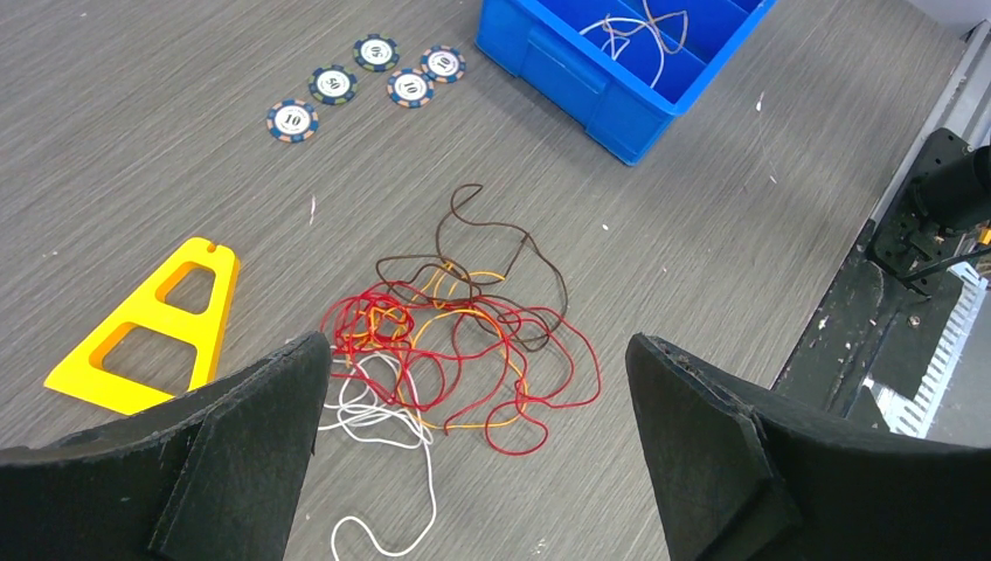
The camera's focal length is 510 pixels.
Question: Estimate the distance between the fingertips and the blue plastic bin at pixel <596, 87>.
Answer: 323 mm

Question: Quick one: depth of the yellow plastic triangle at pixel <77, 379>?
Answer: 317 mm

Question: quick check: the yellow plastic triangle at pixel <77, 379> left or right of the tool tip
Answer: left

